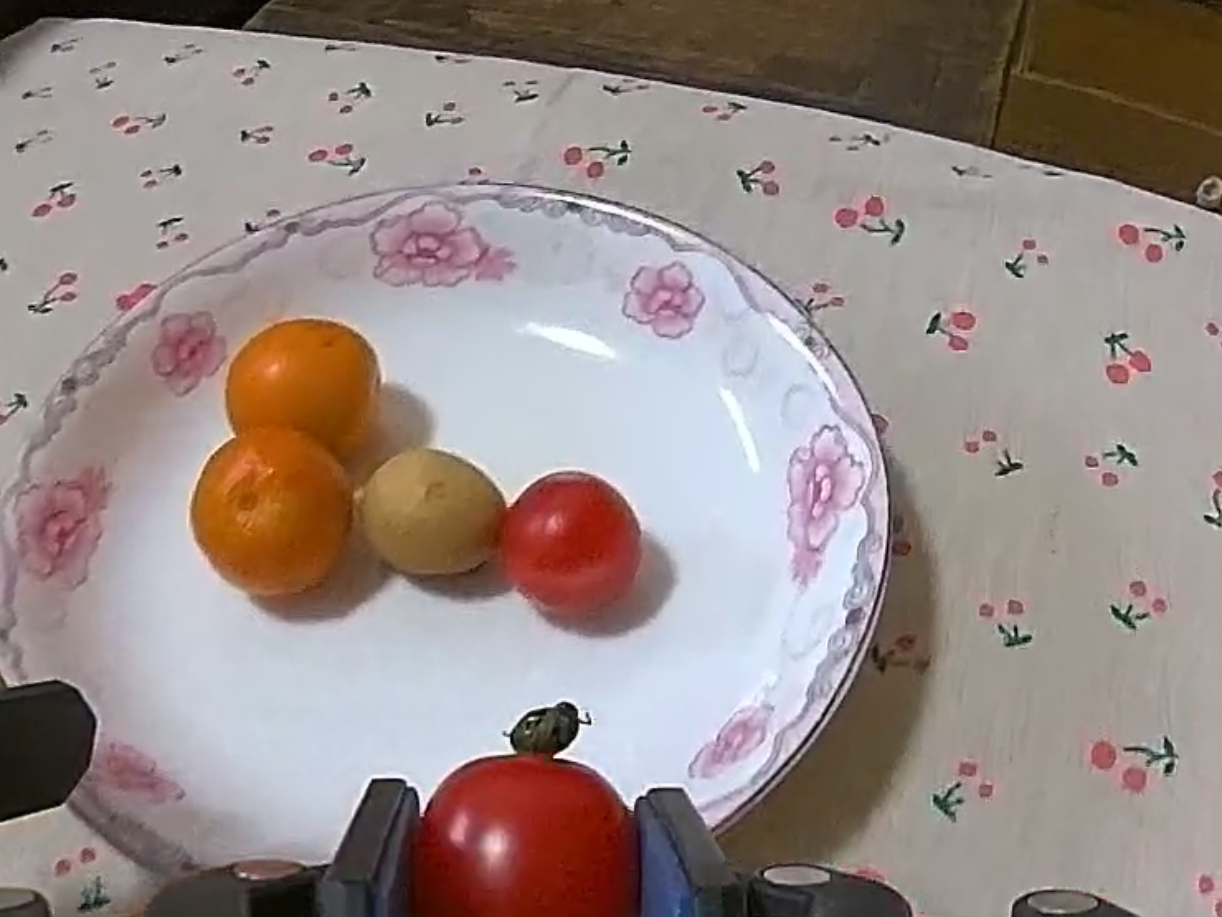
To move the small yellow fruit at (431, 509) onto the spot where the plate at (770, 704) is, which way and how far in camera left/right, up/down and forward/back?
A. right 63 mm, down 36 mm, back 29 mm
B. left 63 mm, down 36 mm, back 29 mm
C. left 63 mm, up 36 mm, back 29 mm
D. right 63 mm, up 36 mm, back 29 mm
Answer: A.
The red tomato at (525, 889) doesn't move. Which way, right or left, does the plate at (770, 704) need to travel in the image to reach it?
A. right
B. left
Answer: B.
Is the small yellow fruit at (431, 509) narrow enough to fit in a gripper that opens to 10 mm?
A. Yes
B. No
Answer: B.
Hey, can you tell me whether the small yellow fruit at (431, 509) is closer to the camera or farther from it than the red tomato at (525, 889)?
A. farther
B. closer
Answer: A.
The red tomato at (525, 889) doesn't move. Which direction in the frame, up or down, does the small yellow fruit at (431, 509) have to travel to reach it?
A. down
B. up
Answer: A.
